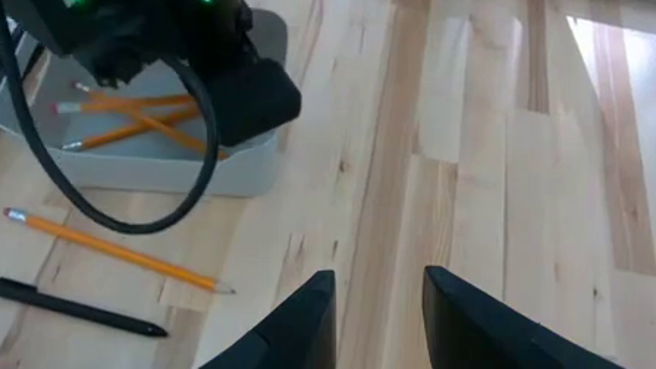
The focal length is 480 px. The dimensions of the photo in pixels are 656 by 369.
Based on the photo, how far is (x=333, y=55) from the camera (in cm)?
48.3

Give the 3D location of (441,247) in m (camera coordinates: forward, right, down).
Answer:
(0.386, 0.092, 0.052)

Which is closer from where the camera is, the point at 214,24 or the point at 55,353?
the point at 214,24

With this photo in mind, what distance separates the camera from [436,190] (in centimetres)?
41.4

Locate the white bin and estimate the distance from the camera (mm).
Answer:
(234, 169), 359 mm

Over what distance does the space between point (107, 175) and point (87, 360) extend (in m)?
0.135

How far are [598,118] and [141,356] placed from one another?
0.462m

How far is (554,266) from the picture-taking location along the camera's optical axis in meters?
0.385

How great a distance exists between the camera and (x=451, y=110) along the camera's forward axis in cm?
45.9

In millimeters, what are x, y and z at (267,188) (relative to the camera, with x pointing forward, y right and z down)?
(398, -50, 4)

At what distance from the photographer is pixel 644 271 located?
15.34 inches

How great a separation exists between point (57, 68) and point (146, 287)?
0.666ft

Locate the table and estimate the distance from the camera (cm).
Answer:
(520, 158), 43.8 cm

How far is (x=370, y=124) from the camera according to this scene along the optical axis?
443 millimetres

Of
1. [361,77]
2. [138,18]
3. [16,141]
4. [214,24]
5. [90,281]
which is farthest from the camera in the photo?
[361,77]

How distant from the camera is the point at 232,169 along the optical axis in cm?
35.9

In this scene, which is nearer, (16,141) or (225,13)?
(225,13)

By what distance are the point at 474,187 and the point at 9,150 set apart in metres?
0.397

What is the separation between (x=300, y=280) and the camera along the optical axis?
36.3cm
